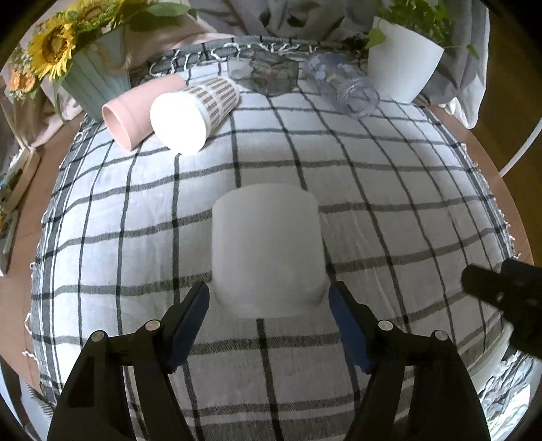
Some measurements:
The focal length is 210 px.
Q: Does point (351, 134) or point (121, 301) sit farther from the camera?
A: point (351, 134)
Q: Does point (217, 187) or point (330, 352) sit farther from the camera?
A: point (217, 187)
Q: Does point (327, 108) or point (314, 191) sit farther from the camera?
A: point (327, 108)
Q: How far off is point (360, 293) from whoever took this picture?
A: 0.144 meters
